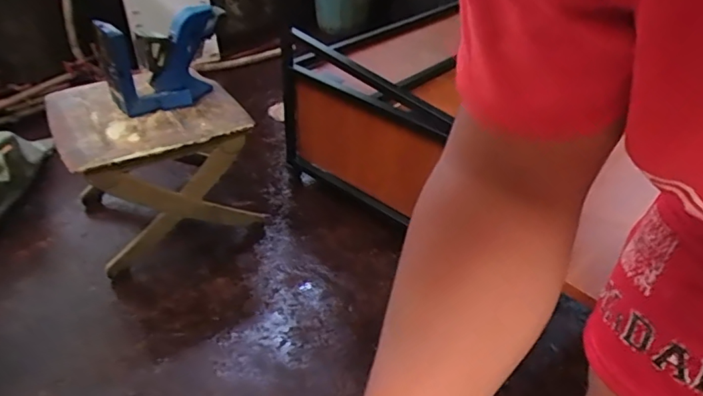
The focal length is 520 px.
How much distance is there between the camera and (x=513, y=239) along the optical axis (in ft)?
1.026

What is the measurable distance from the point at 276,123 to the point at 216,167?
0.787 meters

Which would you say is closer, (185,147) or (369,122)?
(185,147)

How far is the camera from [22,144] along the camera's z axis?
1.672 meters

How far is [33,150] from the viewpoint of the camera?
1.718 m

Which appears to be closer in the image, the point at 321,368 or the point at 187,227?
the point at 321,368

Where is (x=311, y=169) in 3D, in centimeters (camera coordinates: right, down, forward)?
(-12.8, -9.1, 168.8)

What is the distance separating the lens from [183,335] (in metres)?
1.201

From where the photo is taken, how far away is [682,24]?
187 mm

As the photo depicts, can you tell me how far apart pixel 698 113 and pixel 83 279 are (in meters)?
1.420

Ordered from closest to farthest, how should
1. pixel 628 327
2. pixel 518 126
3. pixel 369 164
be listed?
pixel 518 126
pixel 628 327
pixel 369 164

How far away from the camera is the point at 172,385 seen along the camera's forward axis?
1.106 metres

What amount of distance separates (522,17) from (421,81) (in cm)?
125.7

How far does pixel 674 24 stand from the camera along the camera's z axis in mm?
190

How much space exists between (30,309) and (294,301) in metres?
0.644

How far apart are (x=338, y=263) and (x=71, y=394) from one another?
68.2 centimetres

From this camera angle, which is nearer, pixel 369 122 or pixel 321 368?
pixel 321 368

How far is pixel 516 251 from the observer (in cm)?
31.5

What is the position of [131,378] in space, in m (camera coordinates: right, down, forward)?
(-0.471, 0.385, 1.118)

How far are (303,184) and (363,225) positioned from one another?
0.961ft

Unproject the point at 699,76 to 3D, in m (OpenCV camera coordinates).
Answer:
(0.132, -0.046, 0.198)

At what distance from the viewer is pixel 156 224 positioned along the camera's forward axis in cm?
134.0

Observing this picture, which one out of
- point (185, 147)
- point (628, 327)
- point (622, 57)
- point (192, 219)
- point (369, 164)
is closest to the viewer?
point (622, 57)
